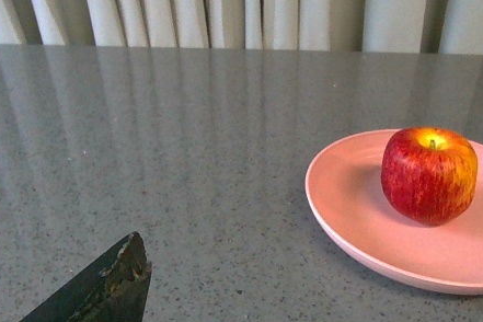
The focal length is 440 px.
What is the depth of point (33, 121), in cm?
49.5
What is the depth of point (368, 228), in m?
0.334
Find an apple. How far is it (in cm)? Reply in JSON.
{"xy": [429, 162], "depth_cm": 30.4}
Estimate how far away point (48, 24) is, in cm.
73.1
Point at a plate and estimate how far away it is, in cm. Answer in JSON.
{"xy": [461, 255], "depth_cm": 31.0}
